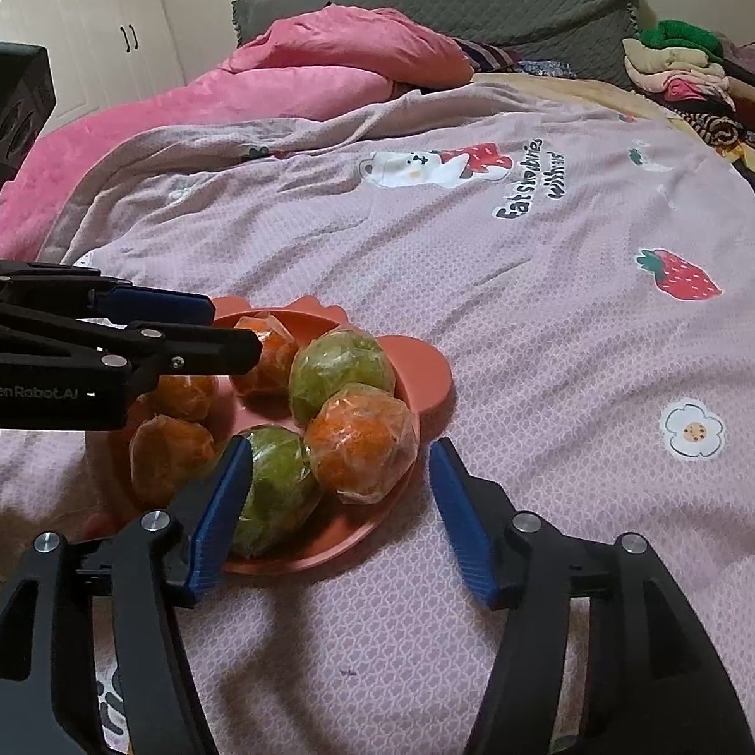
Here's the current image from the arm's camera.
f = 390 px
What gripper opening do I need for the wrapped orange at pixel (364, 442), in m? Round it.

0.04 m.

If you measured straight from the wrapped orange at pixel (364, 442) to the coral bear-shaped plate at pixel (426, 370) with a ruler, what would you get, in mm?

57 mm.

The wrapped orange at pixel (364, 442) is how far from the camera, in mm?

119 mm.

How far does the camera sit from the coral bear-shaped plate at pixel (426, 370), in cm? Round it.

16 cm.

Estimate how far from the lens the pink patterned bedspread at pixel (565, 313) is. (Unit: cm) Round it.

18 cm.

